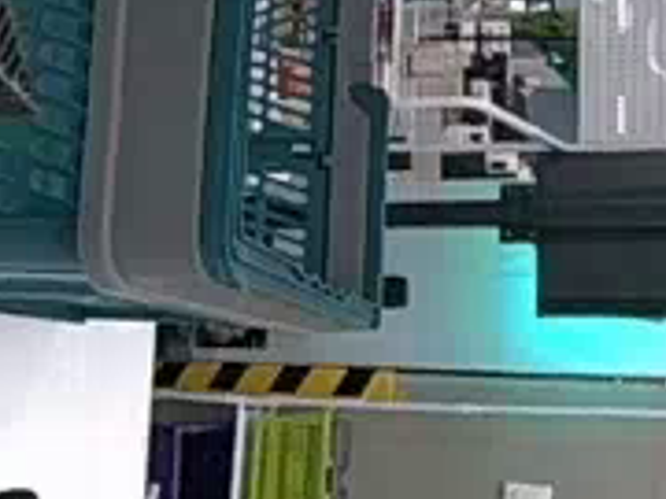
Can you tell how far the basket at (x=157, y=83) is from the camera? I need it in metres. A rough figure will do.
0.30 metres
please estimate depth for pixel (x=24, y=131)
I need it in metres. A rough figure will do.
0.33 metres
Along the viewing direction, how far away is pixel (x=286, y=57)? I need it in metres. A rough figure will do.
0.63 metres
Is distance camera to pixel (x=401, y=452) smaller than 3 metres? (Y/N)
Y
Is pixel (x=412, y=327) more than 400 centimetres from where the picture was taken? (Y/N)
N
